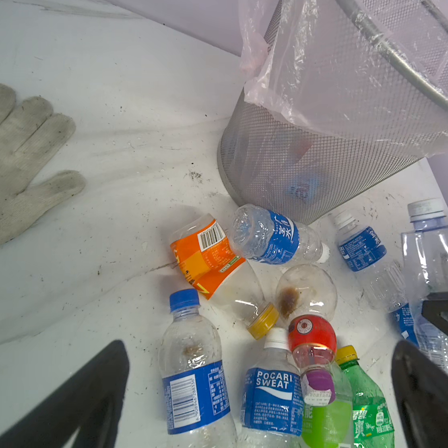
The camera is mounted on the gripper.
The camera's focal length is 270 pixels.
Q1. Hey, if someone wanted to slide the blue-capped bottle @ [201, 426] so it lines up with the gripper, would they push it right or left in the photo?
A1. right

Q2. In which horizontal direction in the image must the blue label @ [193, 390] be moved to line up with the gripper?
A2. right

